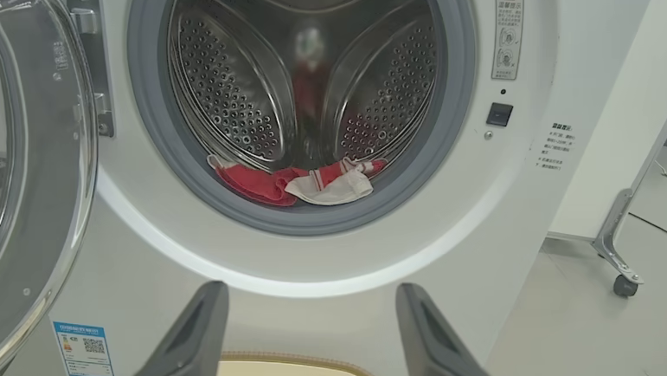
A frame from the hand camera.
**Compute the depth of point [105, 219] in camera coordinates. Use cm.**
Looks like 48.8 cm.

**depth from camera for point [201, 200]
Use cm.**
About 50.9 cm from the camera.

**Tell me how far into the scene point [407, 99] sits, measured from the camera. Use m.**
Depth: 0.505 m.

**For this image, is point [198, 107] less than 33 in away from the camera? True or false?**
true

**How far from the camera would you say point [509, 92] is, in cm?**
46.3 cm from the camera.

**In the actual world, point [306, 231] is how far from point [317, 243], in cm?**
My estimate is 2.0 cm.

